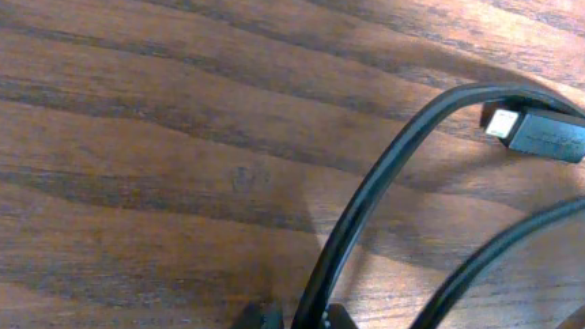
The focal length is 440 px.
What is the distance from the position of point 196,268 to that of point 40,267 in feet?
0.095

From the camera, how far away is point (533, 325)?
0.125m

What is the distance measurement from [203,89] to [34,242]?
4.2cm

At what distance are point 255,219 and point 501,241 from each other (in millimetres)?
67

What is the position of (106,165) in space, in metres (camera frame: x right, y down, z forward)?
(-0.035, 0.000, 0.083)

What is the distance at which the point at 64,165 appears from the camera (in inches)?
3.19

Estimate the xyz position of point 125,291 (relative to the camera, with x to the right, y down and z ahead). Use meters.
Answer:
(-0.033, 0.025, 0.087)

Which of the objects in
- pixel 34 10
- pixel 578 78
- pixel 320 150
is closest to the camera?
pixel 34 10

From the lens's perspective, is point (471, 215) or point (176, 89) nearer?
point (176, 89)

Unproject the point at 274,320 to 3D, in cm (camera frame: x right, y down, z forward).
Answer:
(-0.4, 3.2, 9.1)

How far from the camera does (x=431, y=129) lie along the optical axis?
4.09 inches

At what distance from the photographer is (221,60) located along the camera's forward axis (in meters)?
0.088

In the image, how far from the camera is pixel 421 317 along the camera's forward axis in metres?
0.111

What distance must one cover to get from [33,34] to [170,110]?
26mm

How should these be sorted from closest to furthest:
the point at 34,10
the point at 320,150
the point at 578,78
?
the point at 34,10
the point at 320,150
the point at 578,78

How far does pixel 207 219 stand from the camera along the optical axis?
0.298ft

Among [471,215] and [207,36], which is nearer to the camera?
[207,36]

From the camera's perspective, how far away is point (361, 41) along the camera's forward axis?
0.097m

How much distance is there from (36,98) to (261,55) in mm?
42

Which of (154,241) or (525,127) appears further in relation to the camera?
(525,127)

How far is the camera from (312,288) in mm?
92

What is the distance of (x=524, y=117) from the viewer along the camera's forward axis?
0.353 feet
